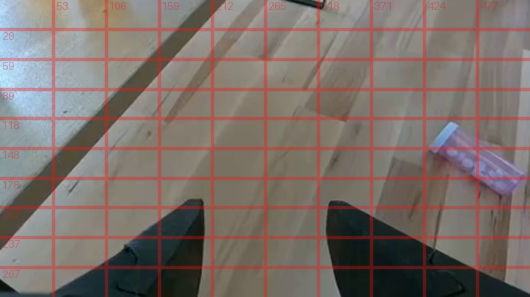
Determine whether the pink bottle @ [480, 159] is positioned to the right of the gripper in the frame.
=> Yes.
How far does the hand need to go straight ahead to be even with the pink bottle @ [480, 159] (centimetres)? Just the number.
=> 17
